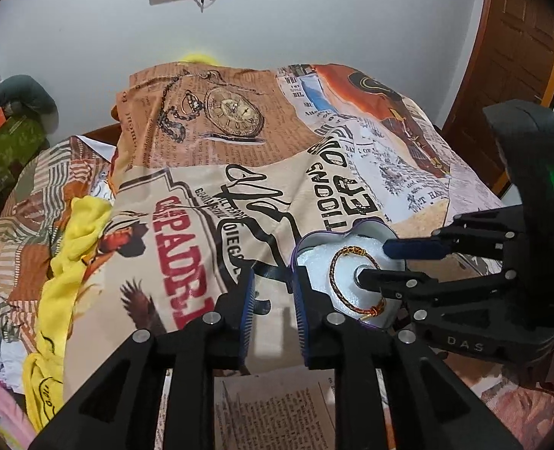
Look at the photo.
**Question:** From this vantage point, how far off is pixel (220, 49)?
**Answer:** 36.4 in

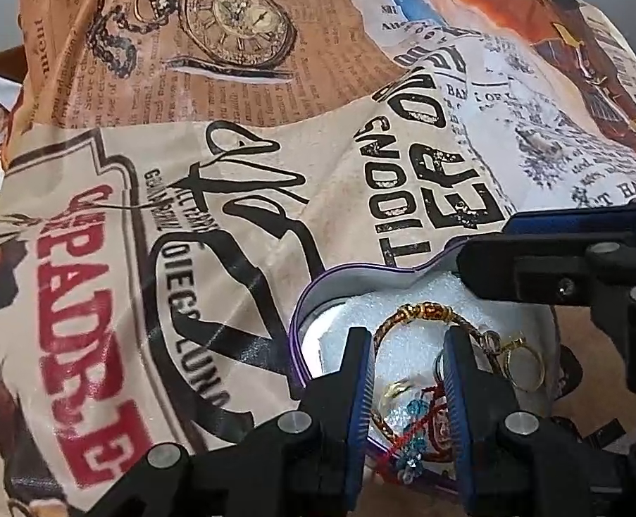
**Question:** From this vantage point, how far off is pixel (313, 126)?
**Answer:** 12.9 in

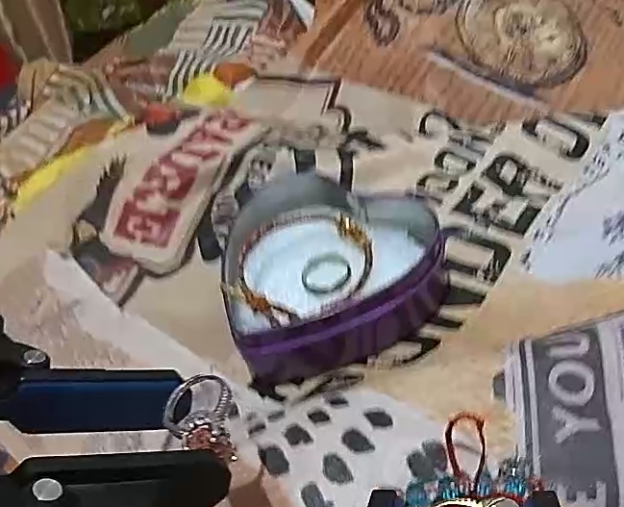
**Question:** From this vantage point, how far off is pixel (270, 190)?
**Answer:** 11.6 in

